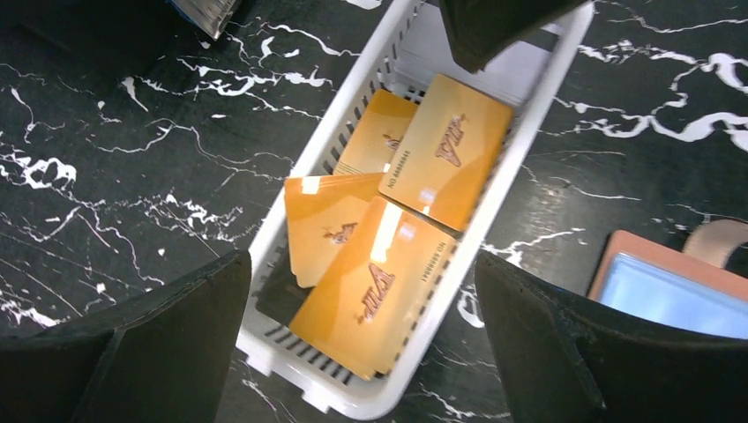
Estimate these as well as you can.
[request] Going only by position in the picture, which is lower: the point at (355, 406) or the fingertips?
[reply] the point at (355, 406)
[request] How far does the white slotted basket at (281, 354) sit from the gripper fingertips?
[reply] around 88mm
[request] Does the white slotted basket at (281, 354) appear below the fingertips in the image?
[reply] yes
